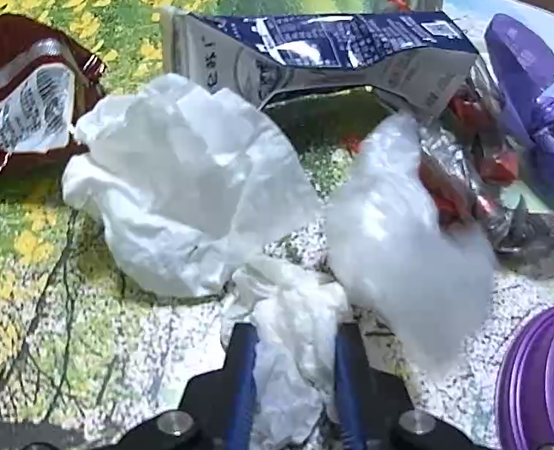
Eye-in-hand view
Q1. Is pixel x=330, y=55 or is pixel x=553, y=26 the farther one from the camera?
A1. Pixel x=553, y=26

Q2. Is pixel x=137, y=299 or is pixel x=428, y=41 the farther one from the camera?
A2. Pixel x=428, y=41

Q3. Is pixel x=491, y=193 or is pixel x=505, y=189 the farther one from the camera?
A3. Pixel x=505, y=189

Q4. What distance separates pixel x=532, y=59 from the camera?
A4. About 0.165 m

